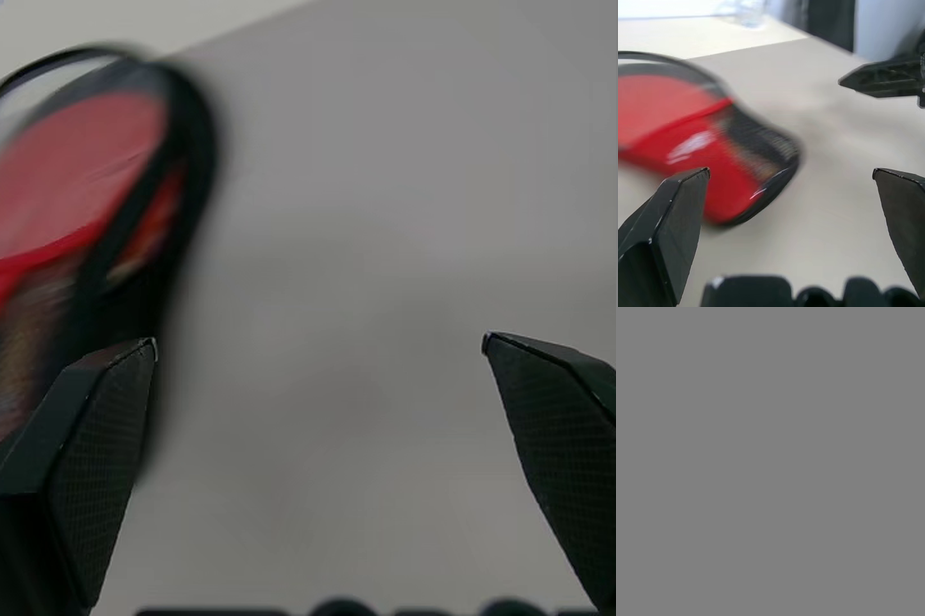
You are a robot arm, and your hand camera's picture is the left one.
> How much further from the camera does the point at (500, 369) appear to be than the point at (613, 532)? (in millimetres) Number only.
34
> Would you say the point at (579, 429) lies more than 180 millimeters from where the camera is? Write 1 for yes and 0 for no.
0
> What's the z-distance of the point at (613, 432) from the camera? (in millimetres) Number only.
70
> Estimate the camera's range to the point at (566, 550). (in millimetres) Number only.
82
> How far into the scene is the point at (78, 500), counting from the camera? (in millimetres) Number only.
65
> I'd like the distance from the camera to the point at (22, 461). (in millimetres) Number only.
60
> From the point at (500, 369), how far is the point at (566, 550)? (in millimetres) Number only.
34
